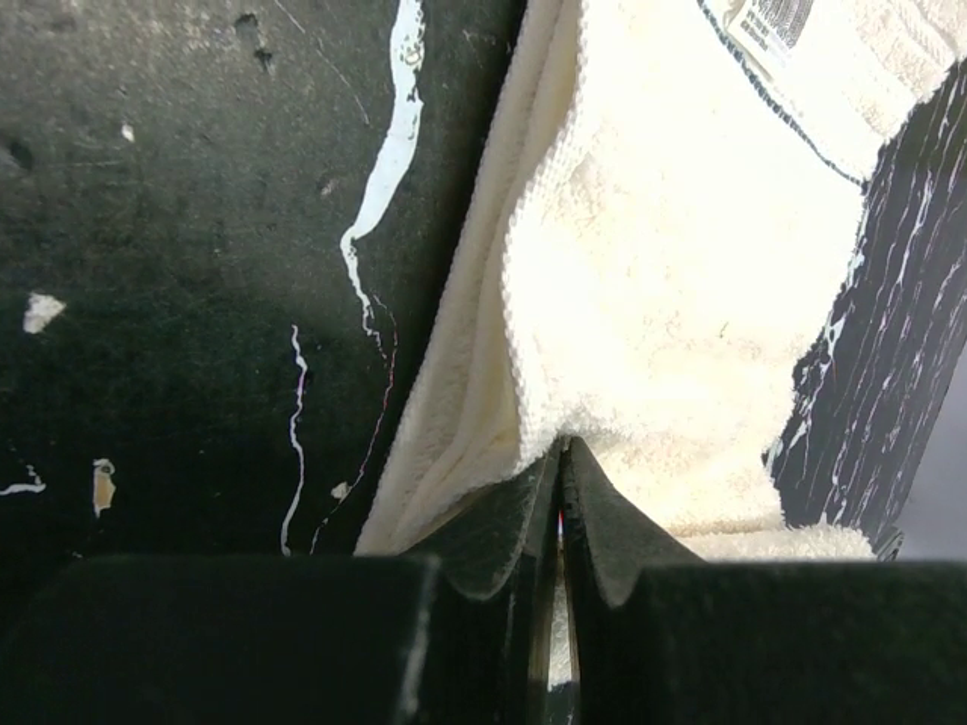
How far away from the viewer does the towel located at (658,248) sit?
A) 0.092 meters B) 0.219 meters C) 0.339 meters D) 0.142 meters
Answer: D)
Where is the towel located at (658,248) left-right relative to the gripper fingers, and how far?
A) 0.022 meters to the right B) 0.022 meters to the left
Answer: A)
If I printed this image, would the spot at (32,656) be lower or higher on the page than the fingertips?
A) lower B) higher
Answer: A)
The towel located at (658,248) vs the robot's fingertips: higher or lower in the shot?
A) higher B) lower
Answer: A)
